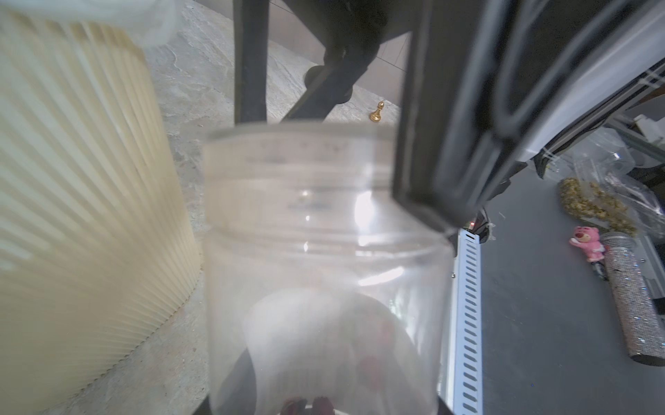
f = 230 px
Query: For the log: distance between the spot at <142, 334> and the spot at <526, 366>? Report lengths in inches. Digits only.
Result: 18.9
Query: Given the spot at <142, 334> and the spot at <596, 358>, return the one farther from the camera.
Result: spot at <596, 358>
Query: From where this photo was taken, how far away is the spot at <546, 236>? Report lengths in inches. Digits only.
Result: 18.6
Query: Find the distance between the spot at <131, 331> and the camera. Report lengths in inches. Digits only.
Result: 7.9
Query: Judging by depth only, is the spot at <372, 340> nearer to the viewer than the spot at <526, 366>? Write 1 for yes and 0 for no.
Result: 1
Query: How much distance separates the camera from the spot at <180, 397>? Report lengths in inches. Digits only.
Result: 8.9
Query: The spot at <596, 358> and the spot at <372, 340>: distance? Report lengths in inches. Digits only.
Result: 21.3
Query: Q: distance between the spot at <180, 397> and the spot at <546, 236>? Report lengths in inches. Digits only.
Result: 25.8
